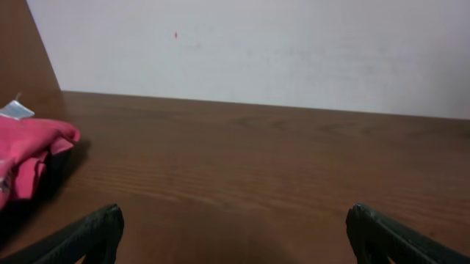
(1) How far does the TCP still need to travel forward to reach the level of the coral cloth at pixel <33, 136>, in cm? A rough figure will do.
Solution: 23 cm
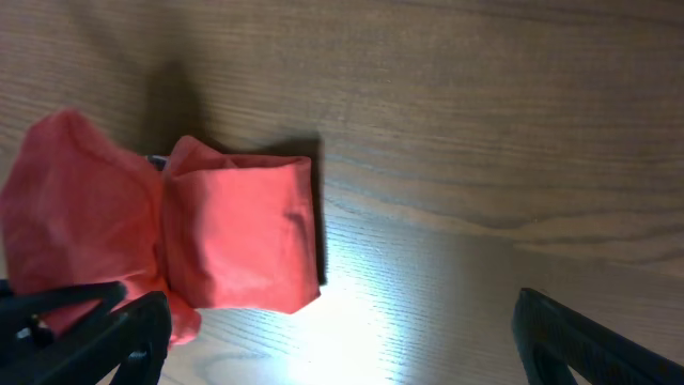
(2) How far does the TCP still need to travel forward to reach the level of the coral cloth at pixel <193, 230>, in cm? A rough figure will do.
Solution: 22 cm
